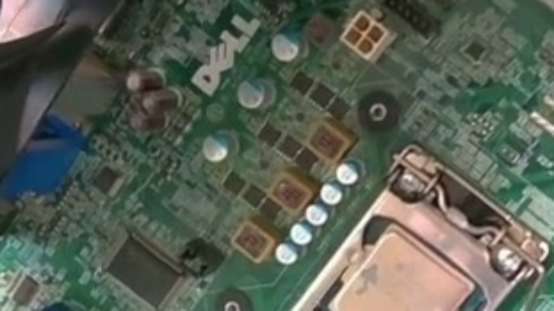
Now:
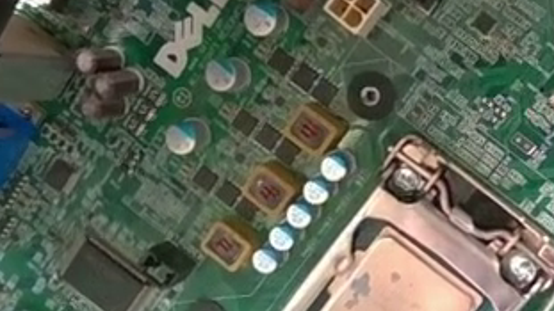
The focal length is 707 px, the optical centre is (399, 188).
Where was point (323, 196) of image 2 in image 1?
[337, 197]
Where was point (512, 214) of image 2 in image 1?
[499, 213]
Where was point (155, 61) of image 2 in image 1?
[192, 81]
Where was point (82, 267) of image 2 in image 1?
[125, 261]
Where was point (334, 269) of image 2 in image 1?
[346, 261]
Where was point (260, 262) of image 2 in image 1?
[283, 254]
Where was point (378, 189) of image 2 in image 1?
[385, 191]
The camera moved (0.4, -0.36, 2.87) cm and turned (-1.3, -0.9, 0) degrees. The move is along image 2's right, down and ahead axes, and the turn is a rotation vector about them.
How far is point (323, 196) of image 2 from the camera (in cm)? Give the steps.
In image 1: (337, 197)
Lens distortion: small
Corrected for the turn = (337, 197) rotated by (1.3, 0.9, 0) degrees = (348, 181)
Shift in x = 348 - 323 = 25 px
Pixels from centre = 348 - 399 = -51 px
Depth = (focal length * move right - pixels from centre * move ahead) / shift = (707 * 0.4 - (-51) * 2.87) / 25 = (282.8 - (-146.37)) / 25 = 429.17 / 25 = 17.2 cm
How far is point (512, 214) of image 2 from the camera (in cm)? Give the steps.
In image 1: (499, 213)
Lens distortion: small
Corrected for the turn = (499, 213) rotated by (1.3, 0.9, 0) degrees = (510, 197)
Shift in y = 197 - 214 = -17 px
Pixels from centre = 197 - 188 = 9 px
Depth = (focal length * move down - pixels from centre * move ahead) / shift = (707 * (-0.36) - 9 * 2.87) / (-17) = (-254.52 - 25.83) / (-17) = -280.35 / (-17) = 16.5 cm
